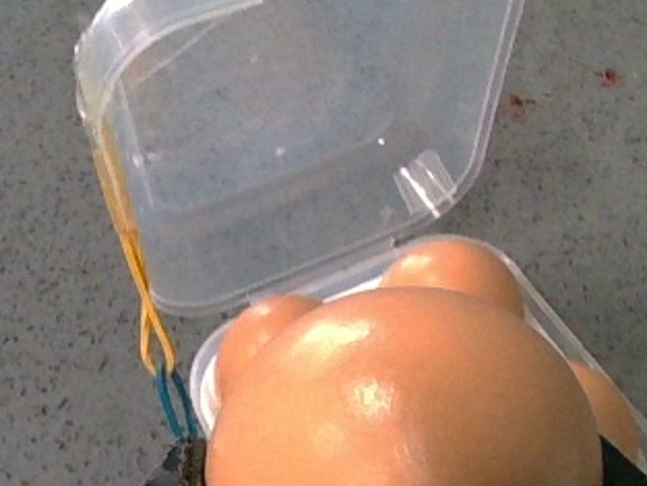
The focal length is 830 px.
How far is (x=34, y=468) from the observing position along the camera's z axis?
23.8 centimetres

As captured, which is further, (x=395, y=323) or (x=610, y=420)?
(x=610, y=420)

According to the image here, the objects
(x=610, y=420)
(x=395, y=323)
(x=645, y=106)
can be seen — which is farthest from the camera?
(x=645, y=106)

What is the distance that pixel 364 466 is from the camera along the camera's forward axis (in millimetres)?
76

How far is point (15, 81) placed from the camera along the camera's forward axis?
0.36 metres

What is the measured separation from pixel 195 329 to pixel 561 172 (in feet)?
0.49

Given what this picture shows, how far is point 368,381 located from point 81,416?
7.51 inches

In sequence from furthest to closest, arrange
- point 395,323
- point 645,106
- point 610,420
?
point 645,106, point 610,420, point 395,323

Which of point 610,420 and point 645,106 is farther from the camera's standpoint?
point 645,106

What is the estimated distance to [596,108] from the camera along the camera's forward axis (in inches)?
13.37

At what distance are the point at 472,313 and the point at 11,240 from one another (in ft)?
0.82

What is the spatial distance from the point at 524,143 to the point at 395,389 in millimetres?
264

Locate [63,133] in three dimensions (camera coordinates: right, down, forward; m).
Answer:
(-0.108, -0.045, 0.339)

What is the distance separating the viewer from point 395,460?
76 mm

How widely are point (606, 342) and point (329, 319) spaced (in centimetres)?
19.8

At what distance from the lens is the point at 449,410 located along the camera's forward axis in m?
0.08

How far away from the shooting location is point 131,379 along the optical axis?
10.12 inches

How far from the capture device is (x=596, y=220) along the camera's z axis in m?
0.30

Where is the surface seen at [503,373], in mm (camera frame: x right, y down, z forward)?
(18, 13, 81)

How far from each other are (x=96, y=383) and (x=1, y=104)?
15.7 centimetres

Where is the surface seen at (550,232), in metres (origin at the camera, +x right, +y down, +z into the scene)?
(0.080, -0.003, 0.295)

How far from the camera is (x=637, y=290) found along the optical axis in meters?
0.28
